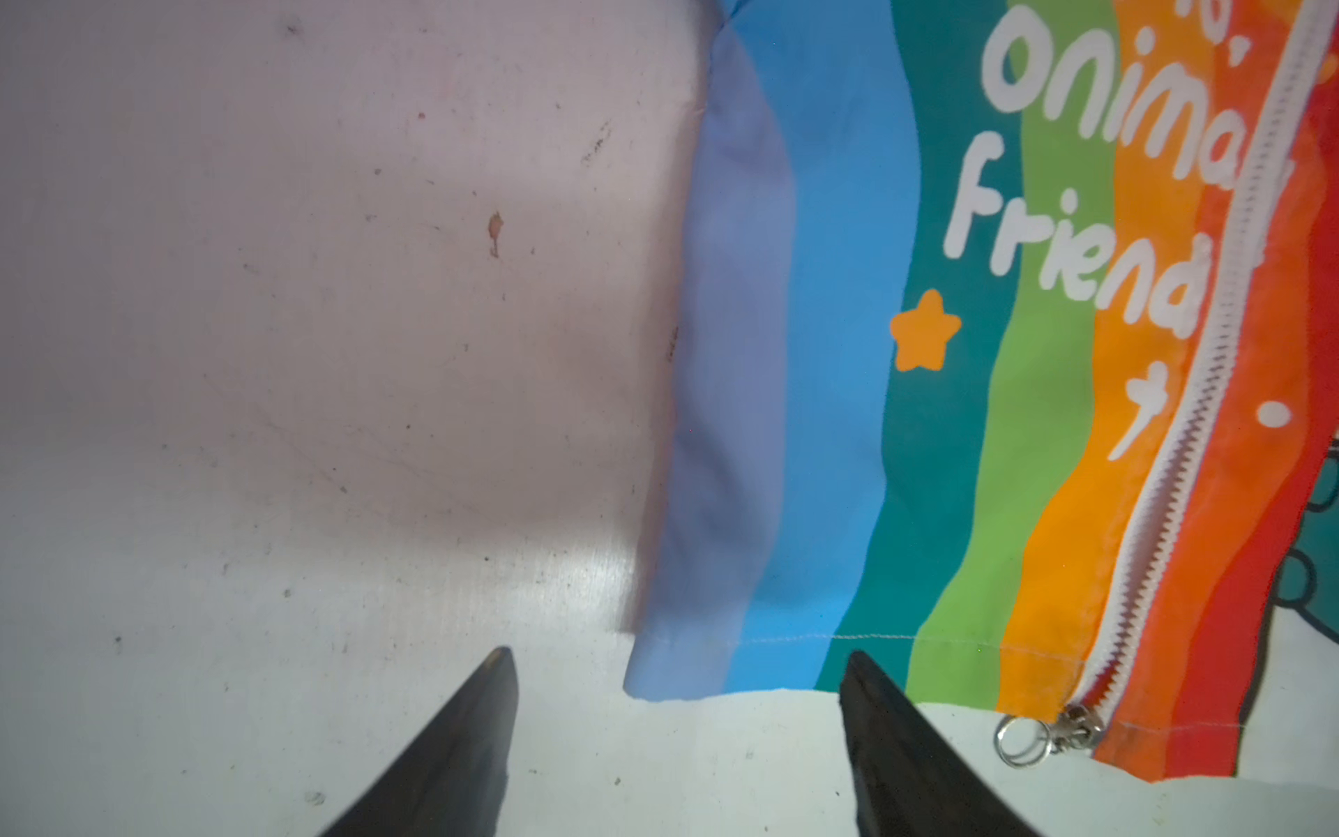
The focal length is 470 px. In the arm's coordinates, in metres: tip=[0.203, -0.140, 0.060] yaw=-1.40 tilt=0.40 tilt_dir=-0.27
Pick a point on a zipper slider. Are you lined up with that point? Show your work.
Zipper slider: pixel (1076, 730)
Where the gripper would land: (641, 570)
Error right in the picture ~ 0.158 m
Error up in the picture ~ -0.067 m
Picture right, in the arm's axes = (cos(yaw), sin(yaw)) = (cos(-1.40), sin(-1.40)) = (0.170, -0.985)
Picture up, in the arm's axes = (-sin(yaw), cos(yaw)) = (0.985, 0.170)
Move = error right * picture right + error up * picture up = 0.158 * (0.170, -0.985) + (-0.067) * (0.985, 0.170) = (-0.039, -0.167) m
New position = tip + move = (0.203, -0.140) + (-0.039, -0.167) = (0.164, -0.307) m
Distance to move = sqrt((-0.039)**2 + (-0.167)**2) = 0.171 m
Lined up (within 0.02 m)? 0.171 >= 0.02, so no
